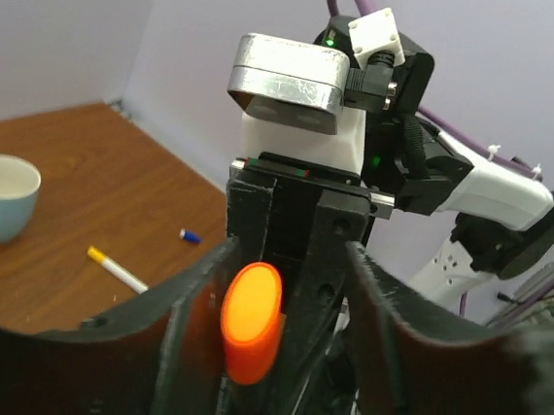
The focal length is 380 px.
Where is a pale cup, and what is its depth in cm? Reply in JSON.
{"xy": [10, 196], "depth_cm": 48.2}
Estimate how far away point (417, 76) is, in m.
0.237
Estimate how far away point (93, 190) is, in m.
0.693
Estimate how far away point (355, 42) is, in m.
0.145
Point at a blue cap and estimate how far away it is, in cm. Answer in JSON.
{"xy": [190, 236], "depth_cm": 72.0}
